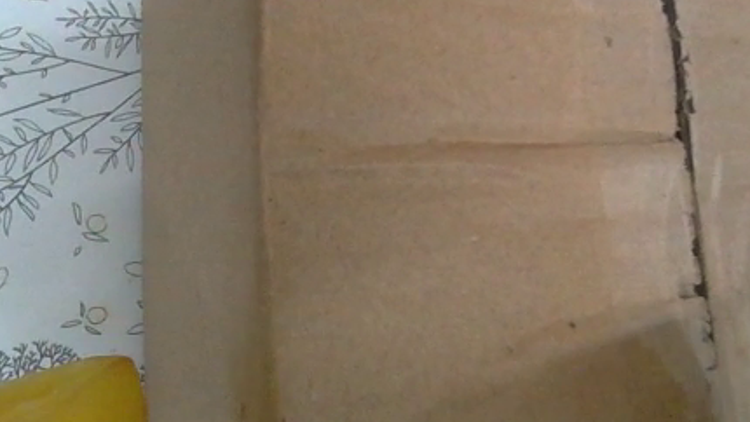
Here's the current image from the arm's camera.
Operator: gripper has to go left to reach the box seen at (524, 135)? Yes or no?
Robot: No
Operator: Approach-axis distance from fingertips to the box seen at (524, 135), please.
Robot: ~17 mm
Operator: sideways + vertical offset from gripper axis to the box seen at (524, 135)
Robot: 10 mm to the right and 30 mm up
